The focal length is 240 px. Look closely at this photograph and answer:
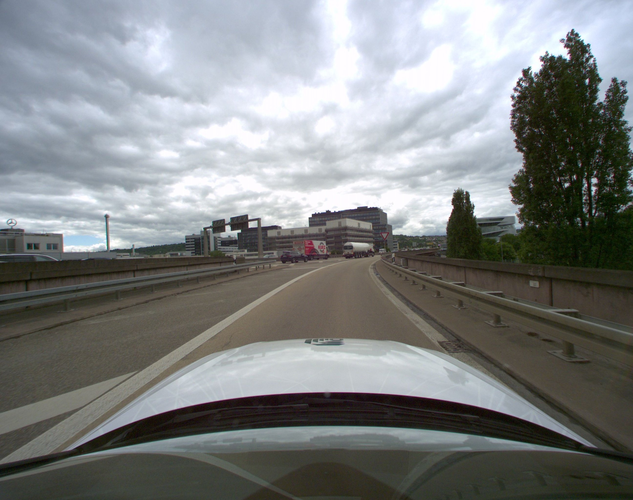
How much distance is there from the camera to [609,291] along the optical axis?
348cm

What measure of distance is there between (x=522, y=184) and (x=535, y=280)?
16.5 m

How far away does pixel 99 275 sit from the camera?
25.3 ft

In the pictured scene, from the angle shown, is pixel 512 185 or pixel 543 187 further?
pixel 512 185

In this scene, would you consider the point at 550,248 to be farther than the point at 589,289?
Yes

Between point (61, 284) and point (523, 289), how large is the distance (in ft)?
38.5

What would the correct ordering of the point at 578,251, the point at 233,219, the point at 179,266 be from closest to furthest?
1. the point at 179,266
2. the point at 578,251
3. the point at 233,219

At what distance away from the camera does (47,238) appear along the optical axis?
58913mm

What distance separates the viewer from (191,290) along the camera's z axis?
9.38 m

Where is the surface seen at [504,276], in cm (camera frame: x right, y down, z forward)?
(439, 65, 566)

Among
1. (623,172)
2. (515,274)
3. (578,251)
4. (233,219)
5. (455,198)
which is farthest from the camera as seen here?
(455,198)

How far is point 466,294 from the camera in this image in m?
4.93

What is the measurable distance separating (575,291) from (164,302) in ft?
31.7

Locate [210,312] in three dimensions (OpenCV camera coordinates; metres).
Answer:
(-2.82, 1.62, 6.05)

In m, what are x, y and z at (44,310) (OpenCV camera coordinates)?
(-7.09, 1.57, 6.08)

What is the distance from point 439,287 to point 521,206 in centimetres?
1748

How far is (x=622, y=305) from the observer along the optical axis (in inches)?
131

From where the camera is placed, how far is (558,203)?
578 inches

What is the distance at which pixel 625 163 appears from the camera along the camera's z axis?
14.4 meters

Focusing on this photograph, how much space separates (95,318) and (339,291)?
692 cm

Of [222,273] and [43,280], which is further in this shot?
[222,273]

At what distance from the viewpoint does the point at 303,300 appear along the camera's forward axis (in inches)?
288

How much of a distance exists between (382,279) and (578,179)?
14154mm
